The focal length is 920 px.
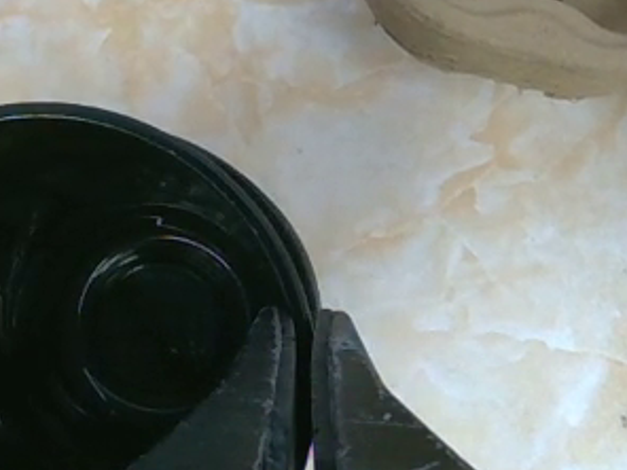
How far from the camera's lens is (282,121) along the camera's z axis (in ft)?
1.05

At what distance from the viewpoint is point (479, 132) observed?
320 millimetres

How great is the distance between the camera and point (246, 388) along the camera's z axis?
10.9cm

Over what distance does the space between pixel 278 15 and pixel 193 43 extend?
0.03m

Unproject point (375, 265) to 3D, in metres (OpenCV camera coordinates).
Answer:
(0.022, 0.011, 0.319)

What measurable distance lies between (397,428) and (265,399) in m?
0.02

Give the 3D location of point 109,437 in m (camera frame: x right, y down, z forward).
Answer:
(-0.046, 0.045, 0.206)

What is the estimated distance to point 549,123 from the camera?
0.32 metres

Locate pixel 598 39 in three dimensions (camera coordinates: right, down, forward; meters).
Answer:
(0.075, -0.052, 0.242)

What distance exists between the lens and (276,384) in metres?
0.11

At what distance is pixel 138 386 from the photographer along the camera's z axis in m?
0.21

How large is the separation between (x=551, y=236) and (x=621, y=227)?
2.4 cm

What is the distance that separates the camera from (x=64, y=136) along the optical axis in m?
0.17

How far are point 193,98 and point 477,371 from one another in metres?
0.14

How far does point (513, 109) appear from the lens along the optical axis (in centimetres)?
32.0

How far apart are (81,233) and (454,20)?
0.368ft

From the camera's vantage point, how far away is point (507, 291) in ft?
1.04
